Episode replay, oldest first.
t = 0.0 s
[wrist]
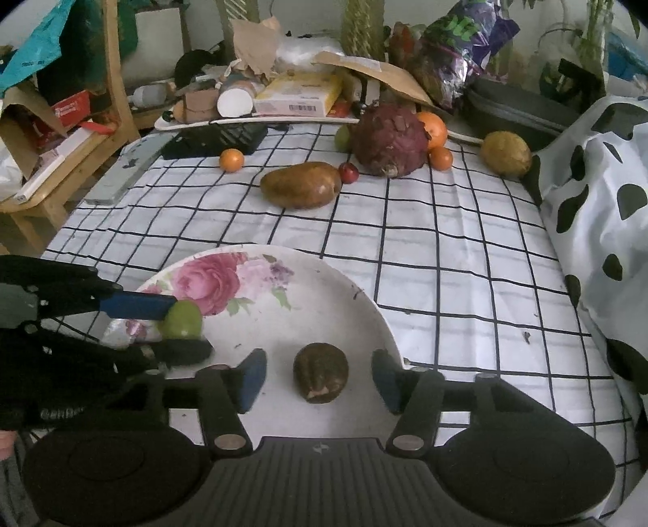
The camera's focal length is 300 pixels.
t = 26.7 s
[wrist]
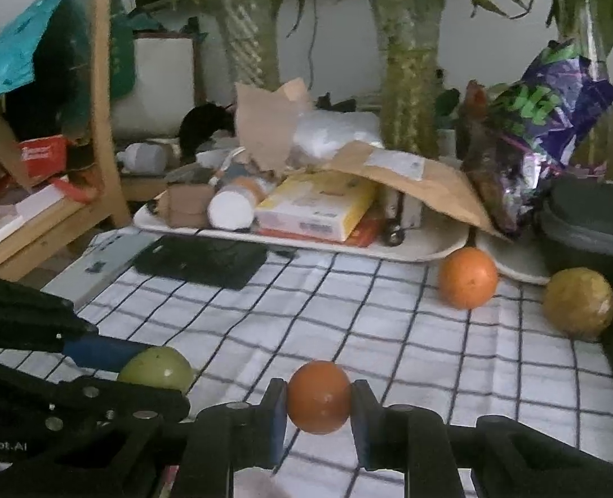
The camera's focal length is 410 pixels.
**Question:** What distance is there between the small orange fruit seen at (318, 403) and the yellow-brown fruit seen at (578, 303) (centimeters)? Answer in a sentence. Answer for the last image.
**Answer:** Between the small orange fruit seen at (318, 403) and the yellow-brown fruit seen at (578, 303), the distance is 25.7cm.

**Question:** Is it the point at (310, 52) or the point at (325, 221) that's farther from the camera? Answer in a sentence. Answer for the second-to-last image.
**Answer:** Of the two, the point at (310, 52) and the point at (325, 221), the farther is the point at (310, 52).

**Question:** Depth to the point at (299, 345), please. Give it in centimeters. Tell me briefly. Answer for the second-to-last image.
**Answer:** The depth of the point at (299, 345) is 19.2cm.

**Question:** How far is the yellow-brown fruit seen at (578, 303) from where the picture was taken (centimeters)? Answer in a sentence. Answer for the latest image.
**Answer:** The image puts the yellow-brown fruit seen at (578, 303) at a depth of 27.7cm.

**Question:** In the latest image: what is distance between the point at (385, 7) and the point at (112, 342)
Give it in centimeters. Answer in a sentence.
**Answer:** distance from the point at (385, 7) to the point at (112, 342) is roughly 44.9cm

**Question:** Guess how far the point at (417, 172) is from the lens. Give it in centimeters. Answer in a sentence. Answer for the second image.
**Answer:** The range from the camera to the point at (417, 172) is 42.5cm.

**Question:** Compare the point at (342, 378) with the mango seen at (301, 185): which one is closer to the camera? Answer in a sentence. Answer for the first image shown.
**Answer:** Comparing how far the point at (342, 378) and the mango seen at (301, 185) are from the camera, the nearer is the point at (342, 378).

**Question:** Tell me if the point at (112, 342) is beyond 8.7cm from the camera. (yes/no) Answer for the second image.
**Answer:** yes

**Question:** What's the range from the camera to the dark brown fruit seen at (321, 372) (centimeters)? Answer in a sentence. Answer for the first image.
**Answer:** Relative to the camera, the dark brown fruit seen at (321, 372) sits at a depth of 16.2cm.

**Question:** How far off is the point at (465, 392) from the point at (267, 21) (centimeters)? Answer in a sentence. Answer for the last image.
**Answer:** The estimated distance from the point at (465, 392) to the point at (267, 21) is 53.2cm.

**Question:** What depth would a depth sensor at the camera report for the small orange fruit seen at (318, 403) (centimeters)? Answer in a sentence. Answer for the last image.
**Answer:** The range from the camera to the small orange fruit seen at (318, 403) is 12.6cm.

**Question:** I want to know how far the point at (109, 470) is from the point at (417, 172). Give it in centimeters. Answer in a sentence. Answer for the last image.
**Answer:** The vector from the point at (109, 470) to the point at (417, 172) has a length of 41.1cm.

